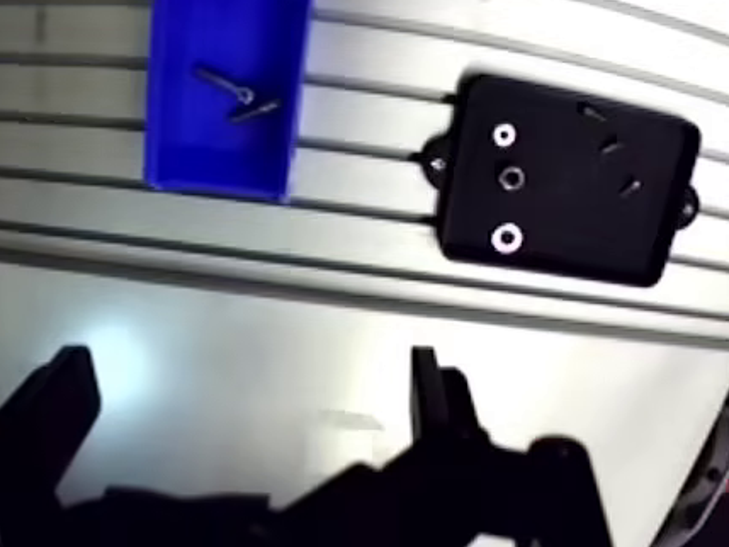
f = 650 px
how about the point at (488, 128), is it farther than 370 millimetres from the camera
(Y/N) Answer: Y
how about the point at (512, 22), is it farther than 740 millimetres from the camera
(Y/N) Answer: N
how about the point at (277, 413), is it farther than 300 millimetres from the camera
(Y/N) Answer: Y
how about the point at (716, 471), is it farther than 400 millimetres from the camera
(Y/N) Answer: Y
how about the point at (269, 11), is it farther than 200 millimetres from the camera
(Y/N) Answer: Y
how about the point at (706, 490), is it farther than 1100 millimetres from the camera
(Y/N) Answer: N
